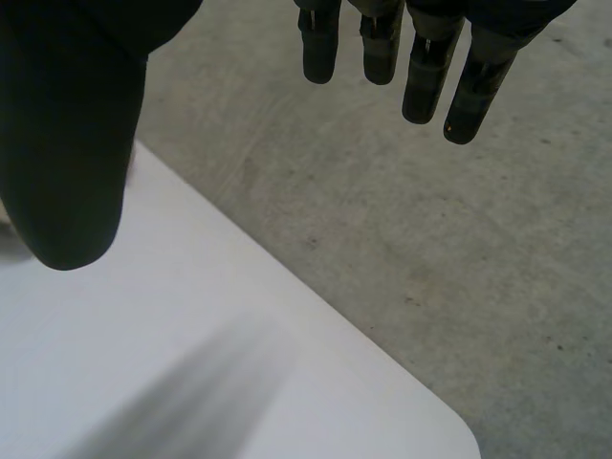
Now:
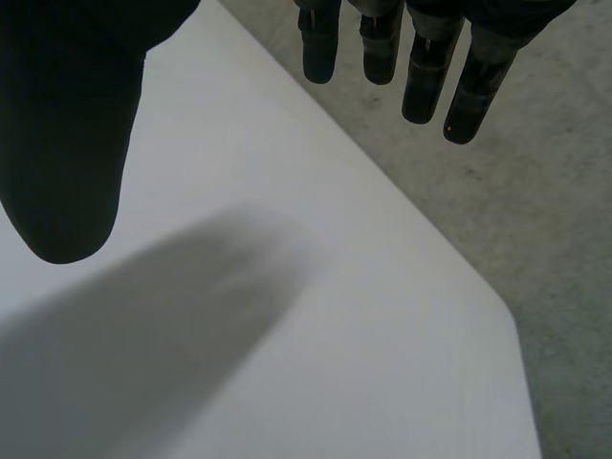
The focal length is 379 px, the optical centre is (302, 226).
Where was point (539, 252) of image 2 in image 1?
[486, 369]
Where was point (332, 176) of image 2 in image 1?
[276, 333]
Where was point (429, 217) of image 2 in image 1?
[380, 343]
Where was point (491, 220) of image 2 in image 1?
[436, 342]
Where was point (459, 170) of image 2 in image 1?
[399, 298]
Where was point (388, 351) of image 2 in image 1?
out of view
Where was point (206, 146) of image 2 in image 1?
[144, 348]
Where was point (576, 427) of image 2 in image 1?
out of view
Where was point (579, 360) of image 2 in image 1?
out of view
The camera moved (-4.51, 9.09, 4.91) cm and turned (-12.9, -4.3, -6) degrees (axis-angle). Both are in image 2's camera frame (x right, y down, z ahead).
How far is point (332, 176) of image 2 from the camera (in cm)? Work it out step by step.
Same point in image 1: (276, 333)
Lens distortion: small
With the camera's turn undone = (276, 333) rotated by (12.9, 4.3, 6) degrees = (299, 243)
Parallax in y = 243 - 176 = 67 px
Pixels from centre = 243 - 226 = 17 px
Depth = (focal length * move down - pixels from centre * move ahead) / parallax = (379 * 9.09 - 17 * 4.91) / 67 = (3445.11 - 83.47) / 67 = 3361.64 / 67 = 50.2 cm
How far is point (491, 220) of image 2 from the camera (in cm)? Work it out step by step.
Same point in image 1: (436, 342)
Lens distortion: small
With the camera's turn undone = (436, 342) rotated by (12.9, 4.3, 6) degrees = (454, 270)
Parallax in y = 270 - 220 = 50 px
Pixels from centre = 270 - 226 = 44 px
Depth = (focal length * move down - pixels from centre * move ahead) / parallax = (379 * 9.09 - 44 * 4.91) / 50 = (3445.11 - 216.04) / 50 = 3229.07 / 50 = 64.6 cm
